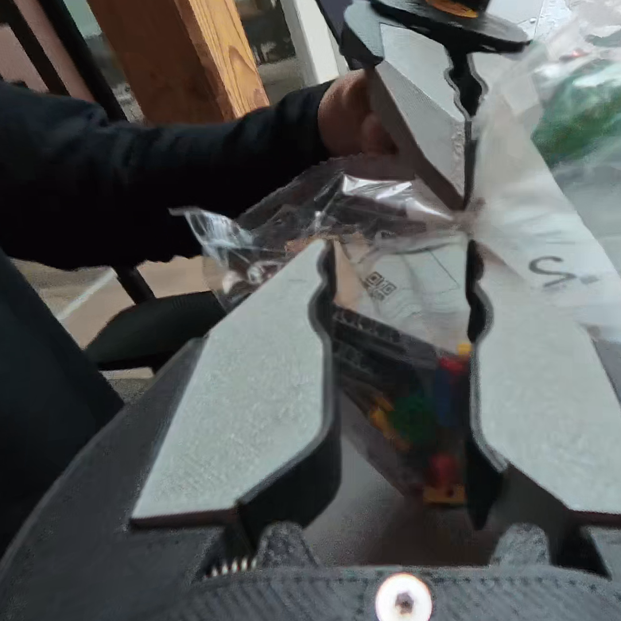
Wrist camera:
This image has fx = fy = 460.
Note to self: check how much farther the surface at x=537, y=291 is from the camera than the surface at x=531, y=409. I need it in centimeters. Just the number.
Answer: 2.9
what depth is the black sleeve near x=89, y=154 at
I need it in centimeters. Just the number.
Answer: 35.9
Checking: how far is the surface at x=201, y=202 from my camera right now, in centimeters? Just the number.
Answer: 34.2
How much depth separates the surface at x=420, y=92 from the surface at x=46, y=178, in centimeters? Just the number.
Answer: 22.4
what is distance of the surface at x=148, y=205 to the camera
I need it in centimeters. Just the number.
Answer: 36.0
